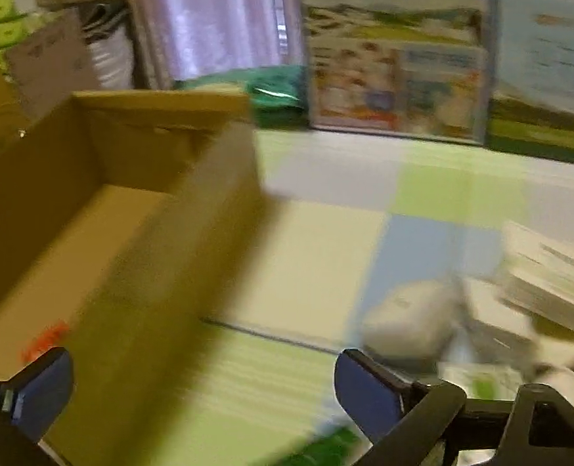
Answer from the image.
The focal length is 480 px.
Operator: I'd like the distance from the camera to the green packet at pixel (310, 457). A rough figure will do.
Robot: The depth is 27 centimeters.
